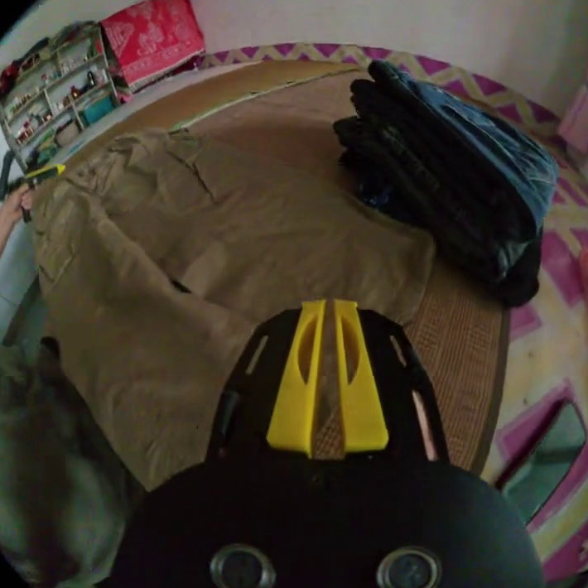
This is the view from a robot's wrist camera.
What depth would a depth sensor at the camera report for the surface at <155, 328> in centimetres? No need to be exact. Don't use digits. twenty-nine centimetres
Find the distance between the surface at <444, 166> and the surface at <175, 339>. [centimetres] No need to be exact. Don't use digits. forty-three centimetres
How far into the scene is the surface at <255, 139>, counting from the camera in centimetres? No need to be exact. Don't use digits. fifty-four centimetres
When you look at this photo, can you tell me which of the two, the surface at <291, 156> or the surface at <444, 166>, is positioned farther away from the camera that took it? the surface at <291, 156>
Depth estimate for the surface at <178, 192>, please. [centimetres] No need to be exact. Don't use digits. forty-five centimetres
